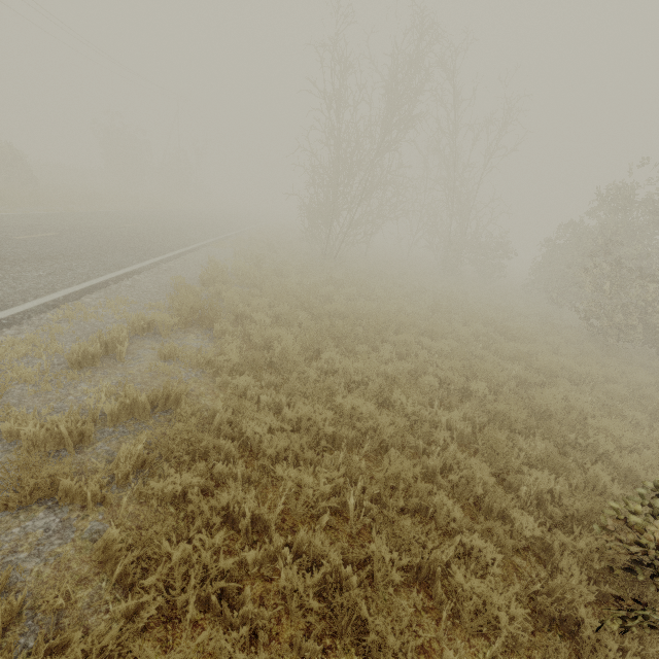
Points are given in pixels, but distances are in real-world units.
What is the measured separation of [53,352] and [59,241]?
7.71m

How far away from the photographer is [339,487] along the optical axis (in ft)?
13.1

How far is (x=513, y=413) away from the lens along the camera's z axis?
5.75 m

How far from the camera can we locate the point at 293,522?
365 centimetres

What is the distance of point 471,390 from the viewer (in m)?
7.11

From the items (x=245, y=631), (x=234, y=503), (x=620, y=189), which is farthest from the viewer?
(x=620, y=189)

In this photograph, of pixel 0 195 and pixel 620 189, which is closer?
pixel 620 189

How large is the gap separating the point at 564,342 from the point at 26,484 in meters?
14.8

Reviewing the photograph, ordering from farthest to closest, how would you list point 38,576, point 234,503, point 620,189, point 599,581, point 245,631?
point 620,189, point 599,581, point 234,503, point 38,576, point 245,631

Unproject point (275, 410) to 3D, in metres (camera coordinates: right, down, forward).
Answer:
(-0.89, 1.32, 5.39)

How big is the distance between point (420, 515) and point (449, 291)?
14.1m

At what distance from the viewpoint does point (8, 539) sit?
9.09ft

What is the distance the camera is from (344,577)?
3.00 m

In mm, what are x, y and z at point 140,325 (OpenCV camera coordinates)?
(-3662, -70, 6387)

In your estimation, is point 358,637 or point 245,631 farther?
point 358,637

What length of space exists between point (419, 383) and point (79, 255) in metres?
10.4

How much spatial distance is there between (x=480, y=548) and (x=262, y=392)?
11.9ft

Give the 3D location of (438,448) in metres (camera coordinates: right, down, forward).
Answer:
(1.57, 1.71, 4.75)

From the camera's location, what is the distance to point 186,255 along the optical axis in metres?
13.7

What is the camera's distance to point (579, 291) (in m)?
16.8

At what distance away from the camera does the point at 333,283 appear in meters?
13.6

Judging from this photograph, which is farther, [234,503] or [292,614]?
[234,503]
